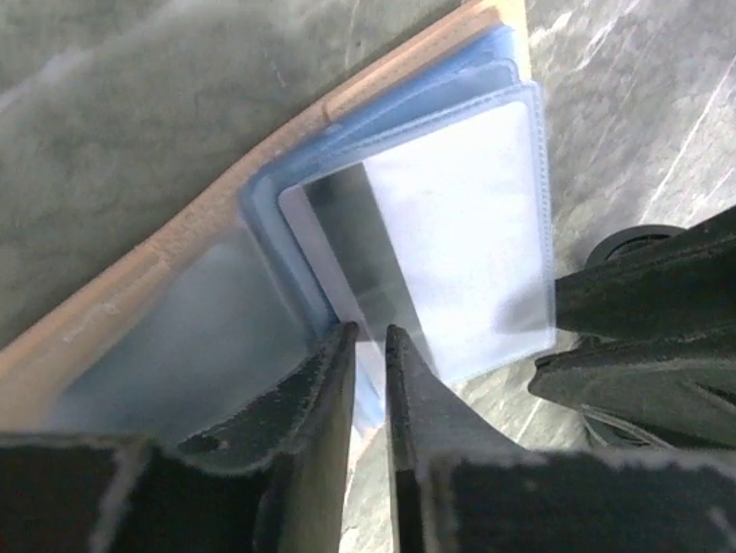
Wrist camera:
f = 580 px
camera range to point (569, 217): 21.3 centimetres
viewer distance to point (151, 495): 3.7 centimetres
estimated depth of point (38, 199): 9.3 centimetres
